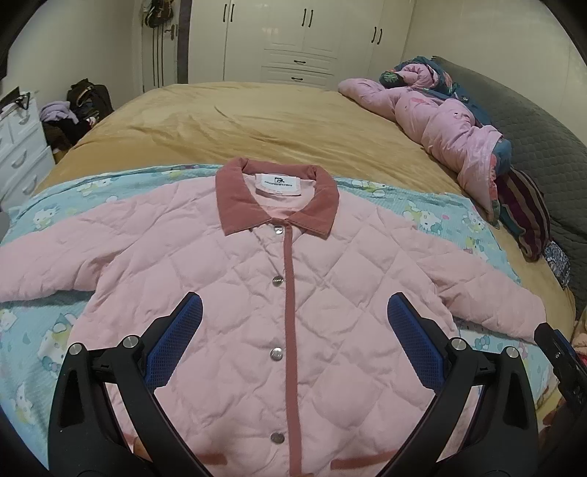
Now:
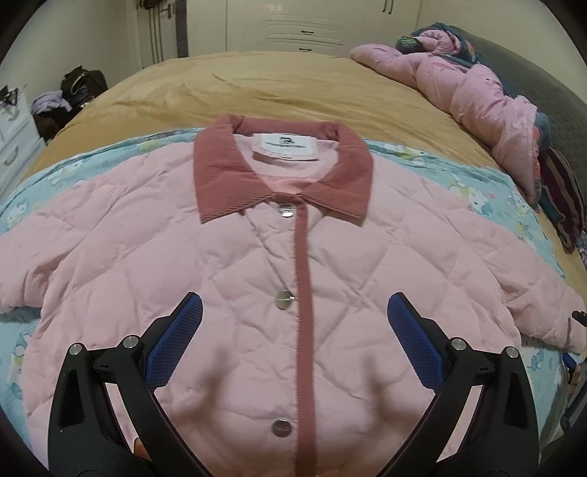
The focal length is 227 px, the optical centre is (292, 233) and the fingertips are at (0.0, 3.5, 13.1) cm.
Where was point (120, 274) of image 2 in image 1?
[168, 266]
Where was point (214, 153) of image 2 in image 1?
[230, 189]
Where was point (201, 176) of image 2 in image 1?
[222, 204]
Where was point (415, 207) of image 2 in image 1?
[366, 227]
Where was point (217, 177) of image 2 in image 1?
[233, 206]
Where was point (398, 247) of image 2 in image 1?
[351, 252]
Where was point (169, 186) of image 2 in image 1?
[199, 209]
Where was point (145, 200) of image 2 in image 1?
[183, 218]
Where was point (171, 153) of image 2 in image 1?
[199, 185]
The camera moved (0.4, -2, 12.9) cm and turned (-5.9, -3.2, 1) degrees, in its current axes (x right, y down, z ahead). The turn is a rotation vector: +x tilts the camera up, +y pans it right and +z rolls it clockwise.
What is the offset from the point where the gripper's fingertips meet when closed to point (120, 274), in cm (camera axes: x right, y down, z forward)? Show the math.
Match in image 1: (168, 266)
Lens distortion: too large to triangulate
Depth by eye ≈ 16.0 cm
Right of the camera ≈ -15.8 cm
Down from the camera ≈ 3.7 cm
From the fingertips = (right, down, depth) - fingertips = (-15.8, 3.7, 16.0) - (0.0, 3.5, 13.1) = (-15.8, 0.2, 2.9) cm
Between the fingers? no
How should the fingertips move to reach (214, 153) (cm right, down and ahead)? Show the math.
Match in image 1: (230, 189)
Lens distortion: too large to triangulate
Depth by eye ≈ 23.9 cm
Right of the camera ≈ -9.1 cm
Down from the camera ≈ -9.3 cm
From the fingertips = (right, down, depth) - fingertips = (-9.1, -9.3, 23.9) - (0.0, 3.5, 13.1) = (-9.1, -12.8, 10.8) cm
Between the fingers? no
